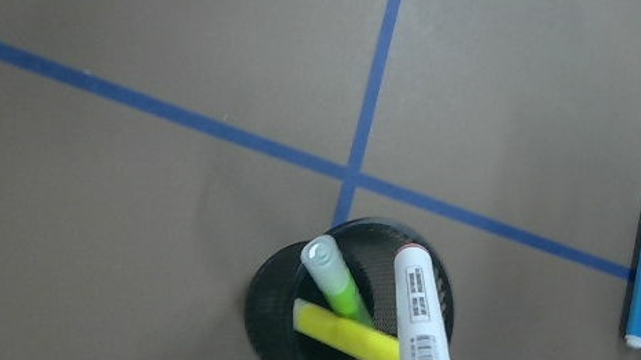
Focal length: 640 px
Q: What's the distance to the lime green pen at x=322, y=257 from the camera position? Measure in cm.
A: 31.1 cm.
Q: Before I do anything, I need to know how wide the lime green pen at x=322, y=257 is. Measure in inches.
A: 0.7 in.
